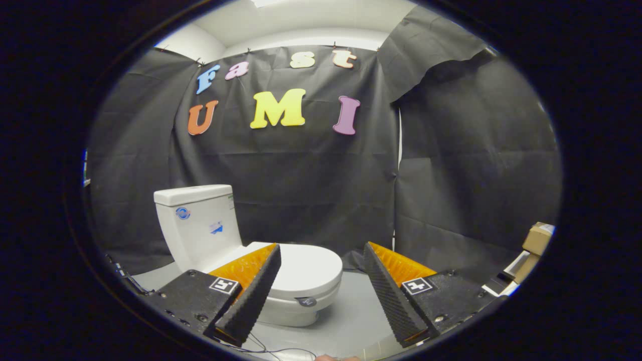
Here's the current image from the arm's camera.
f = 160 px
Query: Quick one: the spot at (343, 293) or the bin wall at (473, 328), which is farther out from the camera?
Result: No bin wall in view.
Query: What is the depth value of the spot at (230, 115)? I need it in mm.
Result: 981 millimetres.
Query: Estimate how far from the lens the black cloth wall at (311, 190) is. I need it in mm.
Result: 1116 millimetres.
Query: Looking at this photo, is the white tank farther from the camera than the spot at (205, 161)? True or false?
Result: False.
Query: Compute the depth of the spot at (319, 167) in camera coordinates. I need it in mm.
Result: 1089 millimetres.
